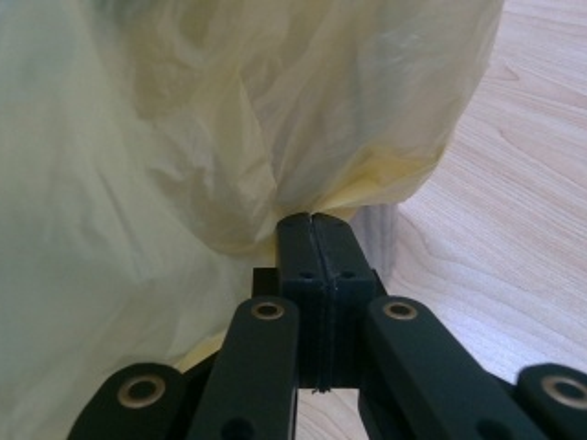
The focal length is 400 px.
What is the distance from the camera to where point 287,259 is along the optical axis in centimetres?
9.2

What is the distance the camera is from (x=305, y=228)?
0.121 meters

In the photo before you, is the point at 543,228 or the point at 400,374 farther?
the point at 543,228

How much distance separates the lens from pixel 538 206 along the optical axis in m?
0.268

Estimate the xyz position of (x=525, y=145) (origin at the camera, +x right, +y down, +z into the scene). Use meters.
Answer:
(0.164, -0.053, 0.289)

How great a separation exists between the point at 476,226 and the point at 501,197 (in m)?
0.028

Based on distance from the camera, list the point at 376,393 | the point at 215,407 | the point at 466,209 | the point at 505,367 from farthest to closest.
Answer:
the point at 466,209, the point at 505,367, the point at 376,393, the point at 215,407

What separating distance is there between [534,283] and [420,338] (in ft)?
0.734

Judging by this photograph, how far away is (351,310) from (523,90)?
302mm

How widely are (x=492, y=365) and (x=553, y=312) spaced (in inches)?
1.87

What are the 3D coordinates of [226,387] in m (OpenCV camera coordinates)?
(-0.009, 0.023, 0.054)

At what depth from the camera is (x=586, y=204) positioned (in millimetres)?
261

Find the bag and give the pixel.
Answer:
[114, 138]

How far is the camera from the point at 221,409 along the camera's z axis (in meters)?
0.050

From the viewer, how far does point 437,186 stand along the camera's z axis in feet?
0.962

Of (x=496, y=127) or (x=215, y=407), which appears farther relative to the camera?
(x=496, y=127)

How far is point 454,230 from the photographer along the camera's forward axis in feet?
0.906

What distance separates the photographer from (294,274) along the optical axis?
8.5cm
